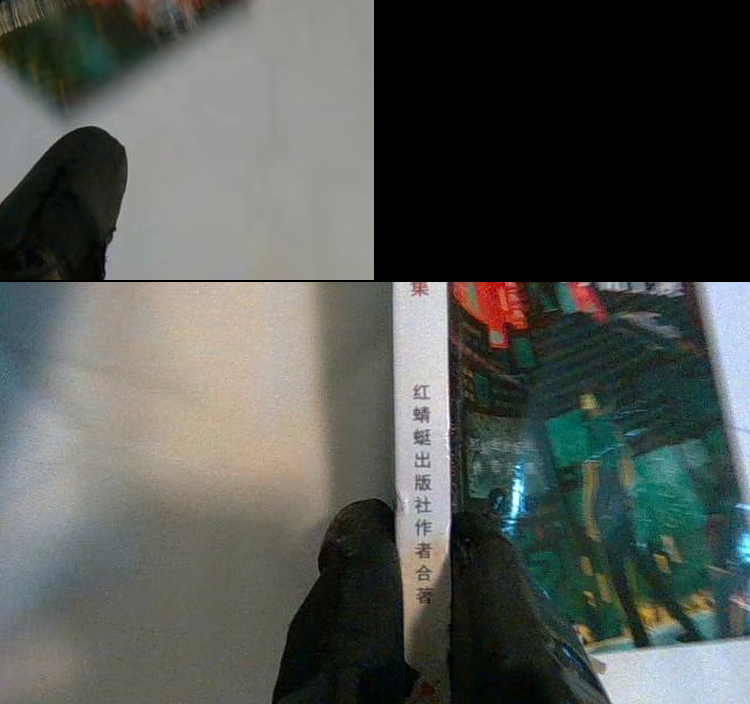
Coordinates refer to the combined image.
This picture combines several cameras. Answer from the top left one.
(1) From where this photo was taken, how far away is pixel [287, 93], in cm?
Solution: 31.8 centimetres
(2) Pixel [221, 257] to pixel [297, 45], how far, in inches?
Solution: 7.7 inches
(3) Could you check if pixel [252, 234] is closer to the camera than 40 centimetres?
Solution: Yep
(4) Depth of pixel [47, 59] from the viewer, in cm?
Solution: 30.5 centimetres
